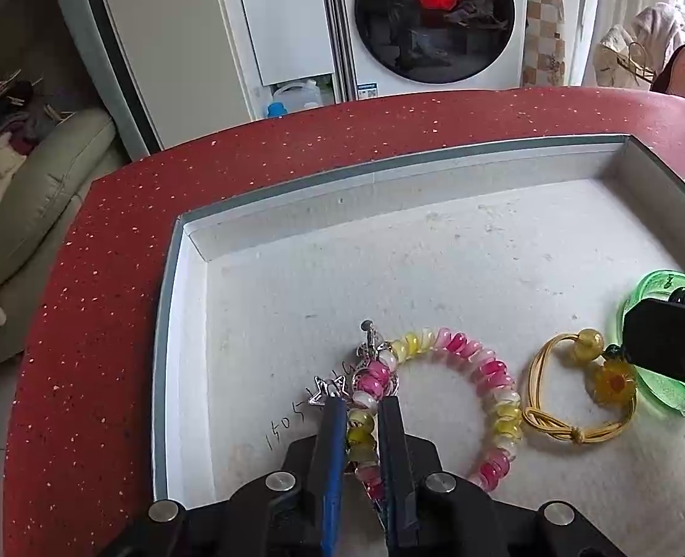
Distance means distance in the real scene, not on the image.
Please compute the straight-line distance between the spot at x=247, y=171 and the spot at x=607, y=214. No need to be exact.
Answer: Approximately 10 in
What depth would a depth sensor at the camera report for the spot at x=607, y=214? No need to be exact.
Answer: Approximately 7 in
The spot at x=247, y=171 or the spot at x=494, y=488, farther from camera?
Answer: The spot at x=247, y=171
I need to know: is the spot at x=584, y=97 nearer the camera than the spot at x=346, y=416 is?
Answer: No
